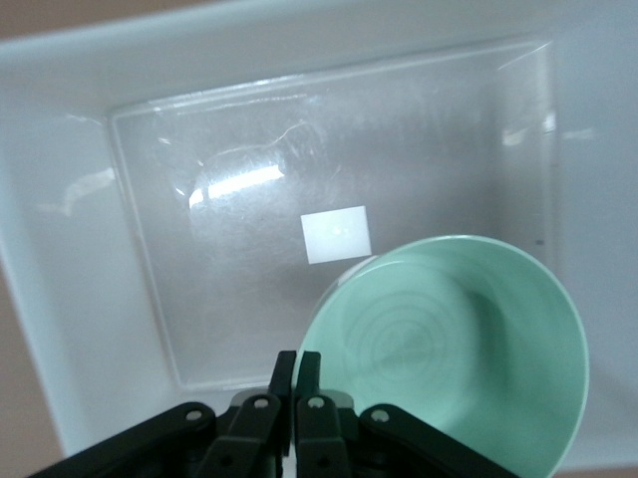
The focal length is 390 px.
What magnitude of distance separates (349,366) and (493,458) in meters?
0.077

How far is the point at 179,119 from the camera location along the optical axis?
26.0 centimetres

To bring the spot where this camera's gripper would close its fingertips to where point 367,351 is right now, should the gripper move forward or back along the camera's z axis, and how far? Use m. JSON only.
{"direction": "forward", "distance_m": 0.036}

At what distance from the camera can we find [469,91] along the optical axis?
252 mm

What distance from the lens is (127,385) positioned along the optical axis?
0.249 metres

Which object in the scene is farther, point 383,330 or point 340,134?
point 340,134

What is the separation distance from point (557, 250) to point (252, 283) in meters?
0.217

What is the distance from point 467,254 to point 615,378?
0.696 feet

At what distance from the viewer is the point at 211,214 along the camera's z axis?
272mm

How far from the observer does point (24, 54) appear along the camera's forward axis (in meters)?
0.161

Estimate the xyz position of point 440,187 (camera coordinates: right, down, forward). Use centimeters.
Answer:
(8.1, -3.8, 26.4)

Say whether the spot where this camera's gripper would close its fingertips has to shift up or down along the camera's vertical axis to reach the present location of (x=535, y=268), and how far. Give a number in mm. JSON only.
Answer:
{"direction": "up", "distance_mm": 52}

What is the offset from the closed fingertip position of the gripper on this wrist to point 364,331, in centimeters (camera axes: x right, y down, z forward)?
(3.2, -1.7, 3.4)

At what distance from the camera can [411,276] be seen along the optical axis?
0.194 m

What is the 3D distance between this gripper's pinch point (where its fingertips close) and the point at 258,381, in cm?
14.3

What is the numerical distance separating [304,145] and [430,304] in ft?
0.439

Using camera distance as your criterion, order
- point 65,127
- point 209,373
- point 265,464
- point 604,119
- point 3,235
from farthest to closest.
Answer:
point 209,373 > point 604,119 > point 65,127 > point 3,235 > point 265,464

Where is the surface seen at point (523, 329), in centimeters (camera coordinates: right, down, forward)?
(9.6, 4.1, 18.2)

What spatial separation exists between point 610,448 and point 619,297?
0.122 m

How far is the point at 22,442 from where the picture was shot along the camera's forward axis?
310mm

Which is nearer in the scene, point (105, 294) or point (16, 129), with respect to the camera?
point (16, 129)

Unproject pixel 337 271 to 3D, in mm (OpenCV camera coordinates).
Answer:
(11, 20, 277)

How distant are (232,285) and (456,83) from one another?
20.6 cm

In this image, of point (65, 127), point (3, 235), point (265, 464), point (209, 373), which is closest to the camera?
point (265, 464)

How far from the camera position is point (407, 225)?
0.883 feet

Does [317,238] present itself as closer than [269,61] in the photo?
No

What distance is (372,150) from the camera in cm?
26.0
